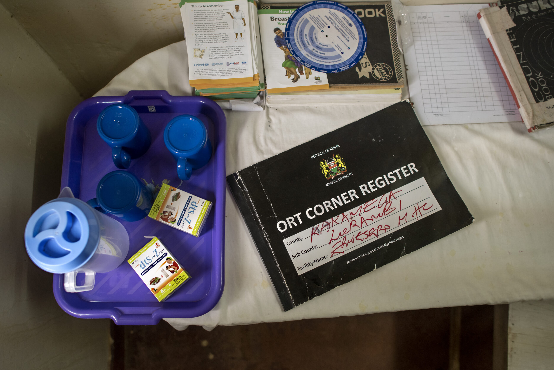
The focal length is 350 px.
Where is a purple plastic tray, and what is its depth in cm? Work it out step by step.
Pixel: (148, 167)
Opposite edges: (145, 92), (153, 323)
Size in pixels = sqrt((153 - 145)^2 + (323 - 92)^2) = 231 px
True size: about 35.8 cm
Distance = focal length * true size / size in pixels = 350 * 35.8 / 231 = 54.2 cm
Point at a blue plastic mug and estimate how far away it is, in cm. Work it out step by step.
Pixel: (122, 196)
Opposite edges: (96, 189), (151, 204)
Size in pixels = sqrt((151 - 96)^2 + (204 - 189)^2) = 57 px
True size: about 8.0 cm
Distance = focal length * true size / size in pixels = 350 * 8.0 / 57 = 49.1 cm
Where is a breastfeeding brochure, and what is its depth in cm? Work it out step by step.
Pixel: (282, 57)
Opposite edges: (262, 9), (300, 90)
Size in pixels = sqrt((300 - 262)^2 + (90 - 9)^2) = 89 px
True size: about 15.2 cm
Distance = focal length * true size / size in pixels = 350 * 15.2 / 89 = 59.8 cm
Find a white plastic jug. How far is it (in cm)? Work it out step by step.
Pixel: (74, 240)
Opposite edges: (27, 222), (123, 259)
Size in pixels = sqrt((123 - 27)^2 + (259 - 222)^2) = 103 px
True size: about 12.1 cm
Distance = focal length * true size / size in pixels = 350 * 12.1 / 103 = 41.1 cm
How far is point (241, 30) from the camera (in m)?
0.589
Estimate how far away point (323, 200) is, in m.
0.572
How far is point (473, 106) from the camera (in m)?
0.630
